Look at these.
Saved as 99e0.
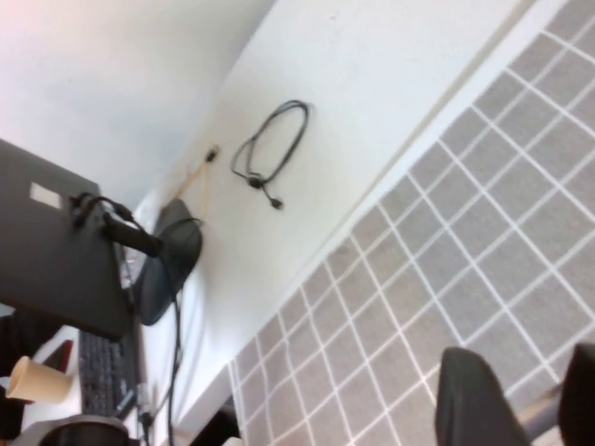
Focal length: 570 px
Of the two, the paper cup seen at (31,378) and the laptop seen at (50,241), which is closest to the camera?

the laptop

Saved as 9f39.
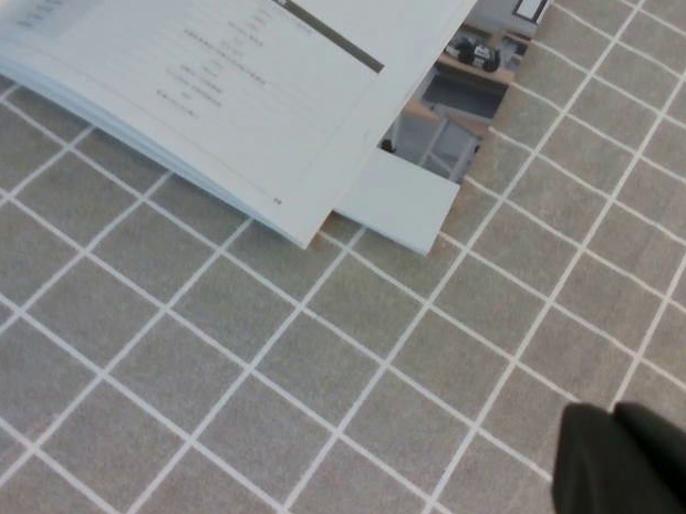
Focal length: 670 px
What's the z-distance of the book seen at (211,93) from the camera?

0.335 meters

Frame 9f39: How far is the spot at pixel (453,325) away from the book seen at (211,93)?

0.164 meters

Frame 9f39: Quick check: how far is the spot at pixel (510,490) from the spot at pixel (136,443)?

0.159 meters

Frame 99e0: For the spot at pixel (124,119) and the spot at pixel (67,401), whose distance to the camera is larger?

the spot at pixel (124,119)

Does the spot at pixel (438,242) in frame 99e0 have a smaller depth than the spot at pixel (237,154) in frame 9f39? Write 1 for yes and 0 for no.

0

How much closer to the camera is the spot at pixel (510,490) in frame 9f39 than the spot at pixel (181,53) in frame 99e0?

0.791 meters

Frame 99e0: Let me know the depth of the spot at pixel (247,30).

1.077 meters

